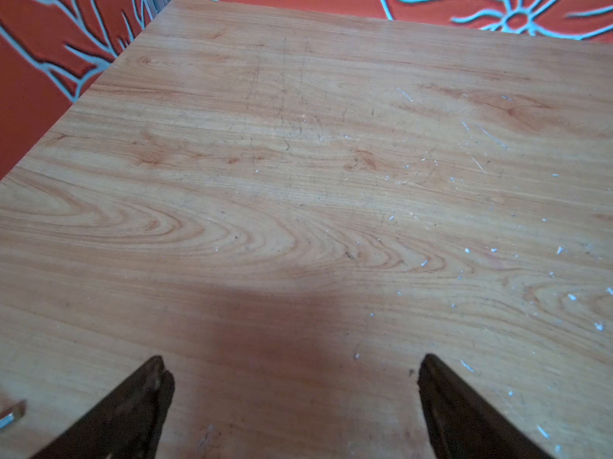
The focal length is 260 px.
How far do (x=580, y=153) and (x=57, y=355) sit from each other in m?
0.415

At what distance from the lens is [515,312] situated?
0.556 feet

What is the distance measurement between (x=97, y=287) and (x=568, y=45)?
54.7cm

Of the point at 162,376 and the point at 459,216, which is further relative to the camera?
the point at 459,216

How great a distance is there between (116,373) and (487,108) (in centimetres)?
36.3

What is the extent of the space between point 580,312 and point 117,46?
1.781ft

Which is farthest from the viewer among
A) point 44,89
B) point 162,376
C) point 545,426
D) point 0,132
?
point 44,89

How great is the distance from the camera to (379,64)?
0.970 ft

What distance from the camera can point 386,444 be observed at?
0.134 meters

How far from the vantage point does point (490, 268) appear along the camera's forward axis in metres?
0.182

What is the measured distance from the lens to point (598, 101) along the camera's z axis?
0.277 meters

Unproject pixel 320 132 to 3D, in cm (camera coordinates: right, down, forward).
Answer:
(1.3, -8.4, 23.8)

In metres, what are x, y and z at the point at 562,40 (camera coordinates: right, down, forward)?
(0.319, -0.222, 0.335)

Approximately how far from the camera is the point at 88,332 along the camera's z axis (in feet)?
0.488

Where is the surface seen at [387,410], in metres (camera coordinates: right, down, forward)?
(0.042, 0.088, 0.141)

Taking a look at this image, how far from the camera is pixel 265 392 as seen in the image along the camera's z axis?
0.141 m

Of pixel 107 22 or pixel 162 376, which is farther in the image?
pixel 107 22

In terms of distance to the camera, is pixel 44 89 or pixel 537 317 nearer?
pixel 537 317

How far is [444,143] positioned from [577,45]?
0.882 feet

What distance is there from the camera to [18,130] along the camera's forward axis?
240mm

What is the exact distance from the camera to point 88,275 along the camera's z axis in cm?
16.4

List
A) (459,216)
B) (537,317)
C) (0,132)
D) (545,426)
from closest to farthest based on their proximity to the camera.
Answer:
(545,426)
(537,317)
(459,216)
(0,132)

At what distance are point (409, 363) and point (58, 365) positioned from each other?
7.78 inches
